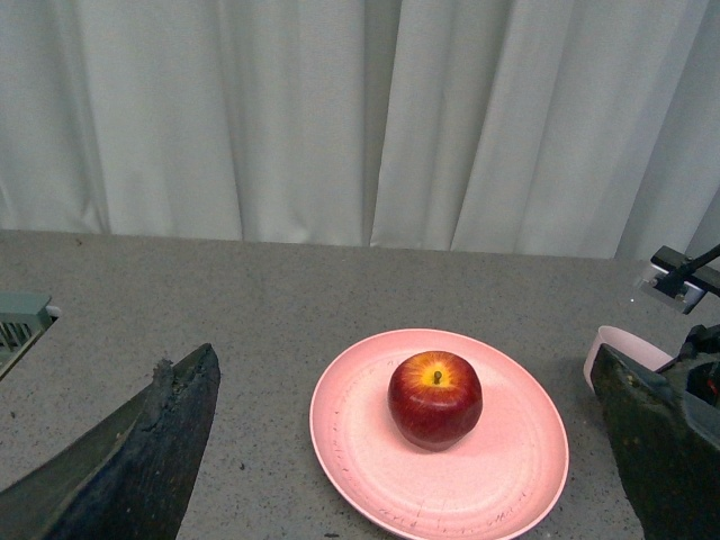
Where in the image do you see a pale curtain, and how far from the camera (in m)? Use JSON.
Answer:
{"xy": [360, 113], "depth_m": 0.597}

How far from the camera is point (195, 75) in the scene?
569 mm

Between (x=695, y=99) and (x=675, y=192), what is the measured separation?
133 mm

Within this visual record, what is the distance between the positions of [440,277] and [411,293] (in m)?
0.063

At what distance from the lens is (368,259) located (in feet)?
2.220

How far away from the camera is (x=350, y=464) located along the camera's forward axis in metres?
0.377

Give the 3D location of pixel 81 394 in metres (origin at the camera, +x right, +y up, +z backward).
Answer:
(-0.274, -0.116, -0.439)

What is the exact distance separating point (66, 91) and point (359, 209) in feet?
1.413

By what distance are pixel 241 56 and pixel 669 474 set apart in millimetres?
621

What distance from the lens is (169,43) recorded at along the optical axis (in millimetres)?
548

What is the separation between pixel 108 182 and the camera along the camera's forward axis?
26.02 inches

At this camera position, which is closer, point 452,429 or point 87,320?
point 452,429

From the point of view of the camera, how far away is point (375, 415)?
0.421m

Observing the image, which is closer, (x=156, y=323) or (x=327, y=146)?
(x=156, y=323)

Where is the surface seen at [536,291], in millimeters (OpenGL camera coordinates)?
(248, -22, -628)

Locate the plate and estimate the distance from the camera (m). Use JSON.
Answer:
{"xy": [518, 461], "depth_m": 0.388}

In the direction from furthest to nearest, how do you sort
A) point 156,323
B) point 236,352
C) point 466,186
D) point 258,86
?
1. point 466,186
2. point 258,86
3. point 156,323
4. point 236,352

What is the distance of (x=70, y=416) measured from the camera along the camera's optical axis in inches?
16.36

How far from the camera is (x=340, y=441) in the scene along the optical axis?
0.392m
